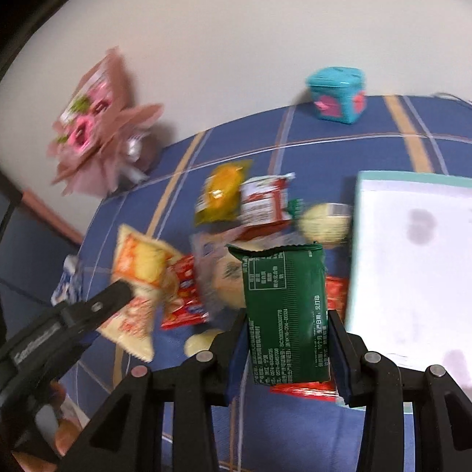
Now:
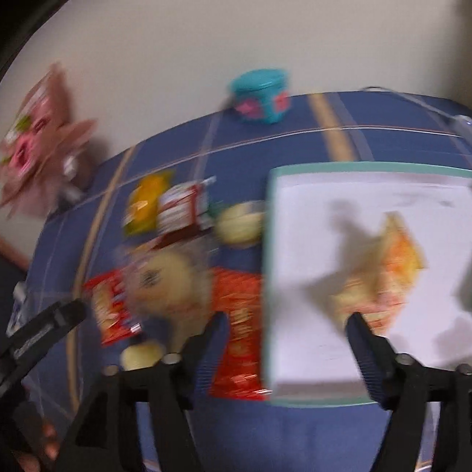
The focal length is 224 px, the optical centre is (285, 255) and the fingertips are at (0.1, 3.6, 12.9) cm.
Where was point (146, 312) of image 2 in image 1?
[223, 302]
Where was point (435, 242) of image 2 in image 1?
out of view
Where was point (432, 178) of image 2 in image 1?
out of view
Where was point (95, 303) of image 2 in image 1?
[161, 286]
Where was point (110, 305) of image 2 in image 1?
[176, 291]
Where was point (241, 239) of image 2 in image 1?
[324, 241]
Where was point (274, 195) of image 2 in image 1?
[361, 199]
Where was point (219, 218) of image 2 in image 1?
[301, 216]
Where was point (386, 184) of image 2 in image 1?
[461, 199]
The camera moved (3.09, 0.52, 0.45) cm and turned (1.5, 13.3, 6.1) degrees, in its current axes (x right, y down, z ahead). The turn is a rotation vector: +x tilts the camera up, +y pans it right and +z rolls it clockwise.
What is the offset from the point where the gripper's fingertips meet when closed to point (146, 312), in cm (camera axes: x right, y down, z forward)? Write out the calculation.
Match in image 1: (223, 302)
Lens distortion: too large to triangulate
Depth ≈ 17.1 cm
Right of the camera ≈ -12.6 cm
Down from the camera ≈ 5.2 cm
Offset = (right, down, depth) − fingertips = (-12.6, 5.2, 17.1) − (0.1, 3.6, 12.9) = (-12.7, 1.6, 4.2) cm
Would the fingertips close on that exact spot? no
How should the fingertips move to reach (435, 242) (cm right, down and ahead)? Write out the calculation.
Match in image 1: out of view, so can't triangulate
Depth ≈ 20.4 cm
Right of the camera ≈ 16.4 cm
Down from the camera ≈ -1.4 cm
Offset = (right, down, depth) − fingertips = (16.4, -1.4, 20.4) − (0.1, 3.6, 12.9) = (16.3, -5.0, 7.5) cm
Would the fingertips close on that exact spot? no
